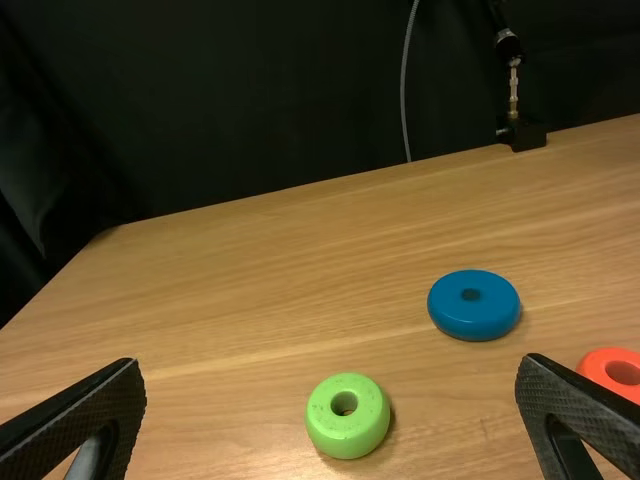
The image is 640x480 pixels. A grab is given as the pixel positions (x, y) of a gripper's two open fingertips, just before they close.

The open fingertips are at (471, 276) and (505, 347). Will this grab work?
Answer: Yes

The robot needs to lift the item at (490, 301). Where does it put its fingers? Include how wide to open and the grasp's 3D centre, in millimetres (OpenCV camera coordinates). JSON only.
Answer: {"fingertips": [[414, 309], [535, 311]], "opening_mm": 88, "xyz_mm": [115, 56, 300]}

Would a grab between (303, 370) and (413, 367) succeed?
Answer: No

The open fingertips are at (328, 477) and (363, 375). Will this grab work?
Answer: Yes

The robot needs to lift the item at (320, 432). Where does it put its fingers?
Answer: [[292, 440], [404, 403]]

